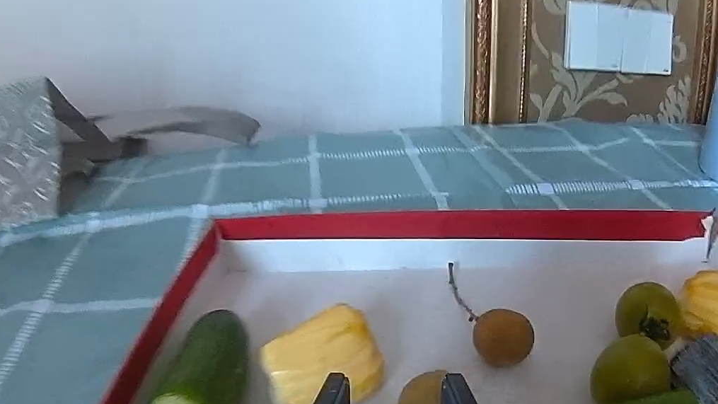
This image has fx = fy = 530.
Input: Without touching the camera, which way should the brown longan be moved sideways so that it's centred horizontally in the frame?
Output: left
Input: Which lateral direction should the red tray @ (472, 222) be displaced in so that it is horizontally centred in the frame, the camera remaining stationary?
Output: left
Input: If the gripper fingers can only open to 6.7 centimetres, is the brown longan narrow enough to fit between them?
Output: yes
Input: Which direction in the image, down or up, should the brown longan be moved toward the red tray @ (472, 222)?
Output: up
